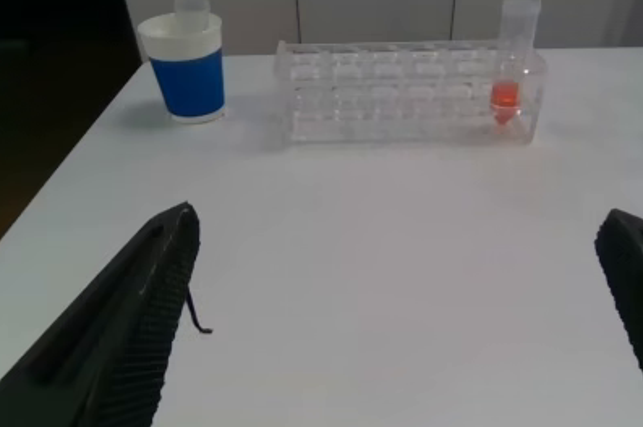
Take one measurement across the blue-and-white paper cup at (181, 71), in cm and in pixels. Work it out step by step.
Actual size ~ 9.4 cm
Edges: (179, 24), (184, 121)
Size in pixels = sqrt((184 - 179)**2 + (121 - 24)**2) = 97 px
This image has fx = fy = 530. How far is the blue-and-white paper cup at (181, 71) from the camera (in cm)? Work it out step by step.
Depth = focal length * actual size / size in pixels = 530 * 9.4 / 97 = 51.4 cm
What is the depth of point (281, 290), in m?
0.35
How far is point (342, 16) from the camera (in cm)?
133.7
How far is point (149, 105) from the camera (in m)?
0.56
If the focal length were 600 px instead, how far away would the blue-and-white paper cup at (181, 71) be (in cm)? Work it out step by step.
Depth = focal length * actual size / size in pixels = 600 * 9.4 / 97 = 58.1 cm
